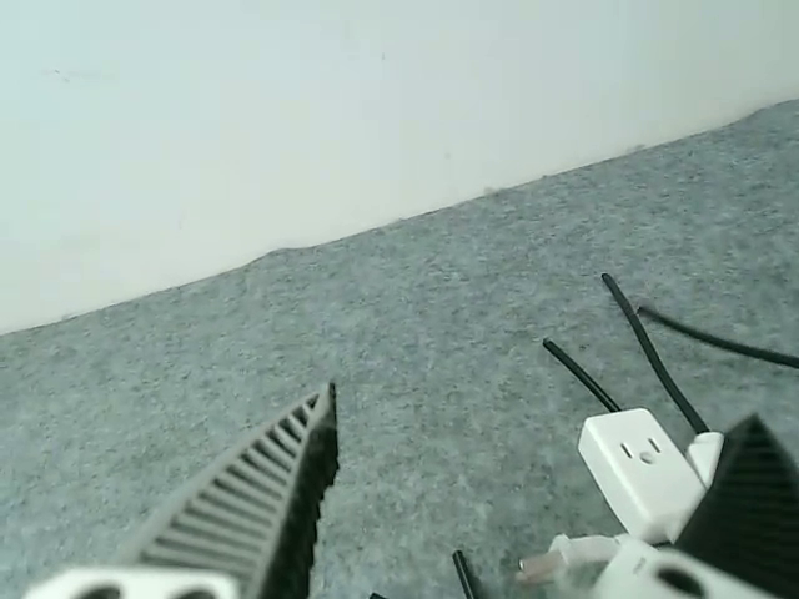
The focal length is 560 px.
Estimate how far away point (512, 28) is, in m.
0.395
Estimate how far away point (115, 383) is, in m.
0.387
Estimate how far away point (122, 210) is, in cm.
43.5
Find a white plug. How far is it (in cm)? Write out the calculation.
Position in the image: (651, 486)
Edges: (605, 497), (676, 447)
Size in the image = sqrt((676 - 605)^2 + (497 - 447)^2) = 87 px
Actual size ≈ 3.3 cm
Depth = focal length * actual size / size in the image = 560 * 3.3 / 87 = 21.2 cm
